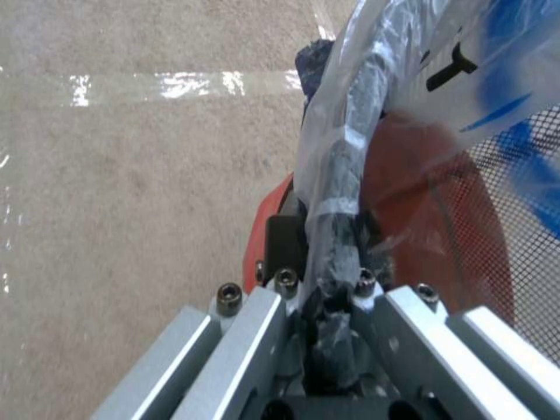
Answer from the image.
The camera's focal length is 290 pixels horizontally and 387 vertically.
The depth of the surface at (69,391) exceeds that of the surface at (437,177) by 5.3 in.
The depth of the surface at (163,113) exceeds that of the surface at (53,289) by 4.6 in.
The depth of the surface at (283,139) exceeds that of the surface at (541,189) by 14.6 in.
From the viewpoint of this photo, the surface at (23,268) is 13.8 in away.
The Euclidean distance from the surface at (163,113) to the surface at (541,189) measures 18.8 in.
